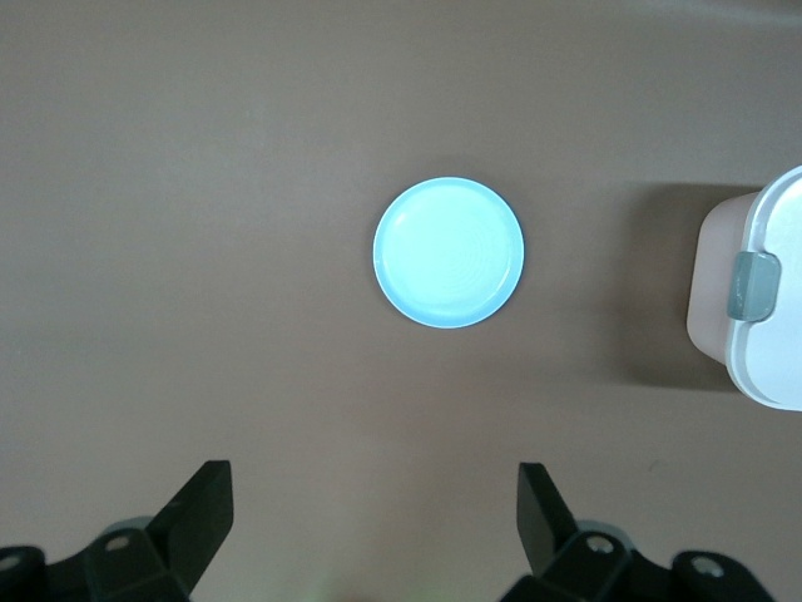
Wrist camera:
[request] Check whether the width of the blue plate seen at <449, 241> is under 30cm. Answer in JSON.
[reply] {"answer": true}
[request] Along the viewing direction, how far away is the blue plate seen at <449, 241>? Use centimetres. Answer in JSON.
[reply] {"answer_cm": 60.7}
